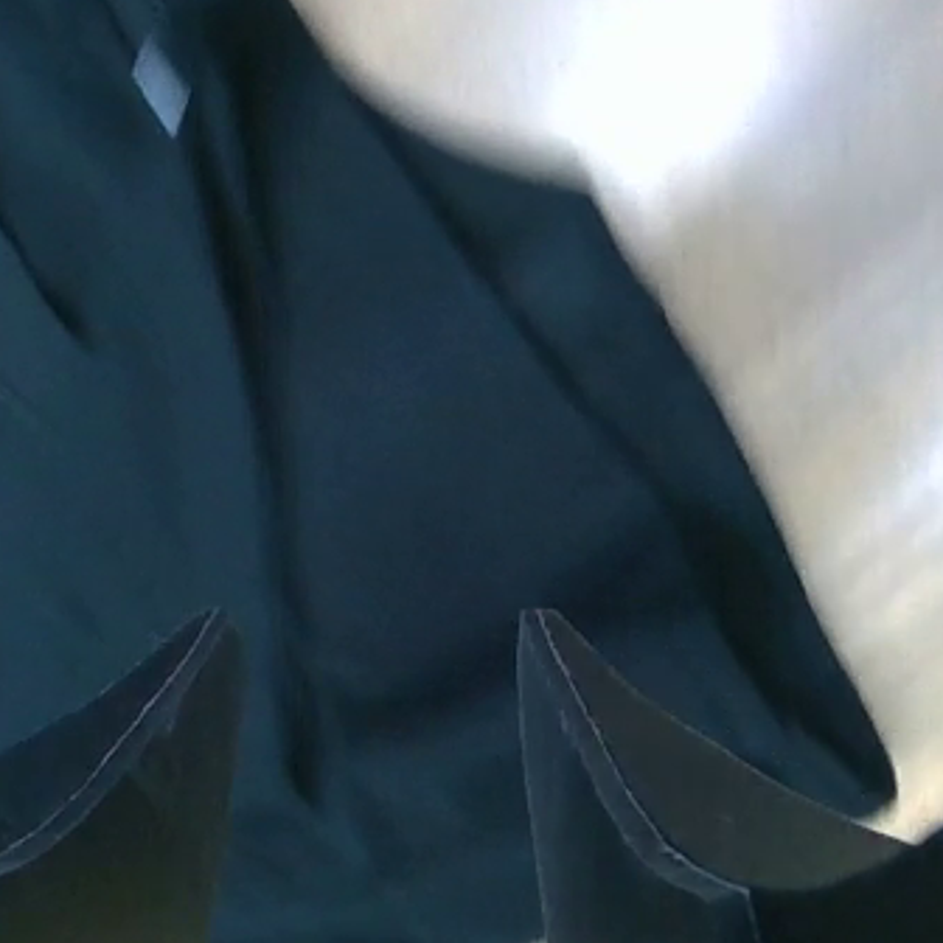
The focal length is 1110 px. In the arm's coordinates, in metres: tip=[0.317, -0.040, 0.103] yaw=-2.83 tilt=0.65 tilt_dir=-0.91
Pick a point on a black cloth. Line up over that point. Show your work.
Black cloth: at (40, 324)
Going straight down, the gripper lands at: (500, 472)
Error right in the image ≈ -0.109 m
Error up in the image ≈ 0.030 m
Image right, in the arm's axes = (cos(yaw), sin(yaw)) = (cos(-2.83), sin(-2.83)) = (-0.952, -0.307)
Image up, in the arm's axes = (-sin(yaw), cos(yaw)) = (0.307, -0.952)
Move = error right × image right + error up × image up = -0.109 × (-0.952, -0.307) + 0.030 × (0.307, -0.952) = (0.113, 0.005) m
Target = tip + move = (0.317, -0.040) + (0.113, 0.005) = (0.430, -0.035) m
Distance to move = √(0.113² + 0.005²) = 0.113 m
Lined up to begin with (within 0.02 m)? 0.113 ≥ 0.02, so no
